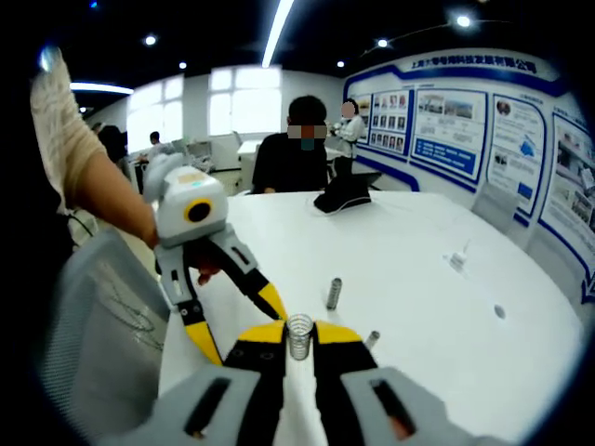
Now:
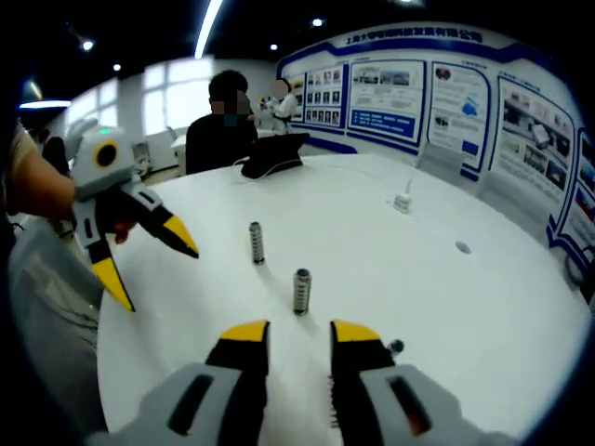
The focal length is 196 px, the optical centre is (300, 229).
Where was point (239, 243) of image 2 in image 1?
[313, 286]
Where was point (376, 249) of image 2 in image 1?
[428, 308]
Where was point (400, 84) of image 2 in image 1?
[463, 116]
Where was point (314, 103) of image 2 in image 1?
[380, 127]
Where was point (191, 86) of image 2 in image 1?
[258, 94]
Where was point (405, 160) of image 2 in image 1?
[464, 199]
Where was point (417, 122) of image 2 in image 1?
[478, 158]
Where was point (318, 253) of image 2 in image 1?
[381, 306]
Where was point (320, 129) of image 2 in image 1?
[383, 154]
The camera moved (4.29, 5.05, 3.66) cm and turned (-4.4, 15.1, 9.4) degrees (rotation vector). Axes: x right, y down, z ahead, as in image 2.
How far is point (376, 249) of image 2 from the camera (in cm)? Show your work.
Match in image 1: (428, 308)
Lens distortion: too large to triangulate
Depth by eye ≈ 28.4 cm
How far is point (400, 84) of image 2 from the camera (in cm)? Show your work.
Match in image 1: (463, 116)
Lens distortion: too large to triangulate
Depth by eye ≈ 156.2 cm
